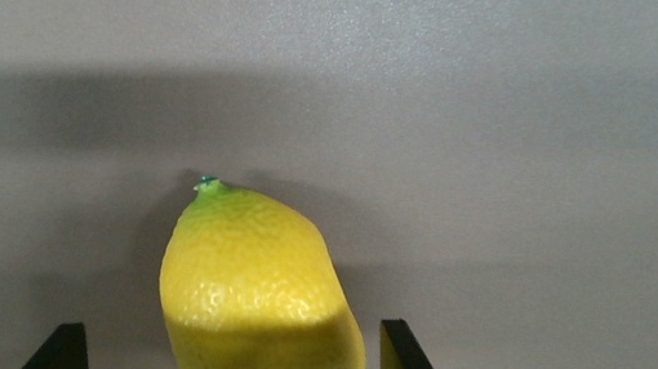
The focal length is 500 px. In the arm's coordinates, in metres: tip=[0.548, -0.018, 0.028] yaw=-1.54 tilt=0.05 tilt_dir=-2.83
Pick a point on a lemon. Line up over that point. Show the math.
Lemon: pixel (253, 288)
Spot straight below the gripper: (234, 328)
Error right in the picture ≈ 0.007 m
Error up in the picture ≈ 0.024 m
Picture right, in the arm's axes = (cos(yaw), sin(yaw)) = (cos(-1.54), sin(-1.54)) = (0.031, -1.000)
Picture up, in the arm's axes = (-sin(yaw), cos(yaw)) = (1.000, 0.031)
Move = error right × picture right + error up × picture up = 0.007 × (0.031, -1.000) + 0.024 × (1.000, 0.031) = (0.024, -0.006) m
Target = tip + move = (0.548, -0.018) + (0.024, -0.006) = (0.572, -0.024) m
Length of the move = √(0.024² + (-0.006)²) = 0.025 m
Lined up before the move (within 0.02 m)? 0.025 ≥ 0.02, so no
